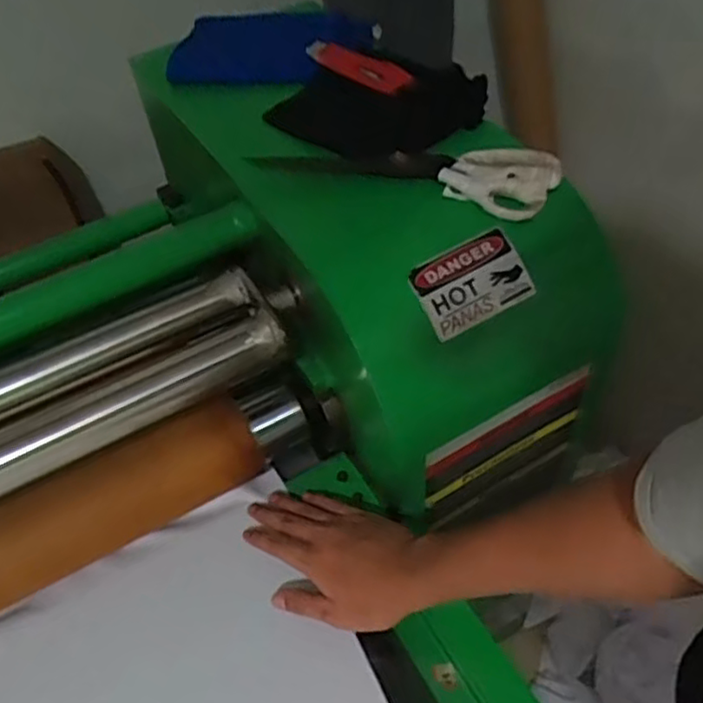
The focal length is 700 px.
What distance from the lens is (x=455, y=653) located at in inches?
24.33

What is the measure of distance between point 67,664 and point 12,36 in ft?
4.04

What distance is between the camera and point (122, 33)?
1321 millimetres

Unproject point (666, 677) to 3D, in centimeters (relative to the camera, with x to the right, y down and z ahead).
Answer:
(57.9, 59.9, 127.8)

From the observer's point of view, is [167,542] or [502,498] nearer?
[167,542]

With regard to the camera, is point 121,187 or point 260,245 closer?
point 260,245

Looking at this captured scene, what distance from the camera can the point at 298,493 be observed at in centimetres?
73.2

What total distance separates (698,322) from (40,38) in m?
1.40

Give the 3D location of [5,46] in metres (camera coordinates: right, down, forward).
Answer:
(-0.689, -0.608, 1.387)

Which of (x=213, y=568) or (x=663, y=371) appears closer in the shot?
(x=213, y=568)

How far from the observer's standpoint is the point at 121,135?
1533 millimetres

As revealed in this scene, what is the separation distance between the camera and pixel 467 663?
0.61 m

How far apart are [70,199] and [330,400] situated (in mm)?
993

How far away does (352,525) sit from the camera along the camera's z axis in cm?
63.6

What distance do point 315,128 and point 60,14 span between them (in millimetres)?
841

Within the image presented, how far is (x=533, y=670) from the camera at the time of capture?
1.34 metres

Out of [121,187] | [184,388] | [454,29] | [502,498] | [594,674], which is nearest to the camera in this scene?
[184,388]

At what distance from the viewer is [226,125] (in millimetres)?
777

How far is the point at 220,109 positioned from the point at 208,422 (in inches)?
14.29

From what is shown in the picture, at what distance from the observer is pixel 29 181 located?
1.36m

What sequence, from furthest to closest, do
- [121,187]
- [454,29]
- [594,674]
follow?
[454,29], [121,187], [594,674]

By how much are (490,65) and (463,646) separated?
164.6 centimetres

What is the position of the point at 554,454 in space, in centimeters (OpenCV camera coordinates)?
(23.2, 11.8, 79.7)
